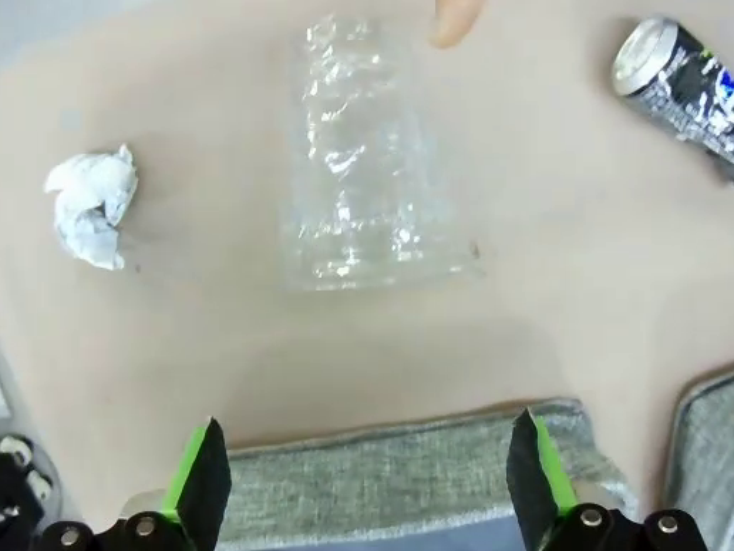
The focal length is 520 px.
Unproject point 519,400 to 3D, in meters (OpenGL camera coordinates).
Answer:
(0.094, -0.076, -0.301)

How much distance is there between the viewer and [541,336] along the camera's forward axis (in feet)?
0.947

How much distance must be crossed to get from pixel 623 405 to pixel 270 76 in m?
0.291

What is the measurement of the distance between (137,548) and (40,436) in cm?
30.9

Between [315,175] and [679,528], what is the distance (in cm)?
22.7

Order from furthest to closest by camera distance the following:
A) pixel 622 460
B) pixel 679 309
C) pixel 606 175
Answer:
1. pixel 622 460
2. pixel 679 309
3. pixel 606 175

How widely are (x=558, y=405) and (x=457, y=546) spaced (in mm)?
129

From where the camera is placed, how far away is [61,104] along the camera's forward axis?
251 mm

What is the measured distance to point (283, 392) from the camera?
0.299 m

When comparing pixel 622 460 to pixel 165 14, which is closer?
pixel 165 14

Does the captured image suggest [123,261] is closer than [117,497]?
Yes

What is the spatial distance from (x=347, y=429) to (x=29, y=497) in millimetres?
1541

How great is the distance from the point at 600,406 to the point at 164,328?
277 mm

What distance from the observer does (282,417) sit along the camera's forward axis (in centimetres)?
30.4

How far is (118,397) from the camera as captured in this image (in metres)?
0.303

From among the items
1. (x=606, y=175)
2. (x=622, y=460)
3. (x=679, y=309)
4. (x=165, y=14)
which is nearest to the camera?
(x=165, y=14)

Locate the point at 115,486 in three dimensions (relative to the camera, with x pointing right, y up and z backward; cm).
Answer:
(-18.3, -15.3, -32.5)

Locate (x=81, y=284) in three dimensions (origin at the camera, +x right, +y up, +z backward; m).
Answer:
(-0.173, -0.004, -0.281)

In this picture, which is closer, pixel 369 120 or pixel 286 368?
pixel 369 120

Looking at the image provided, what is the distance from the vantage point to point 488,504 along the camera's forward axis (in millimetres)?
231

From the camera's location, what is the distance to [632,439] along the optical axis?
12.22 inches

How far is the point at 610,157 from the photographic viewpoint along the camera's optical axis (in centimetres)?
25.9

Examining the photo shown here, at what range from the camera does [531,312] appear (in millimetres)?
284
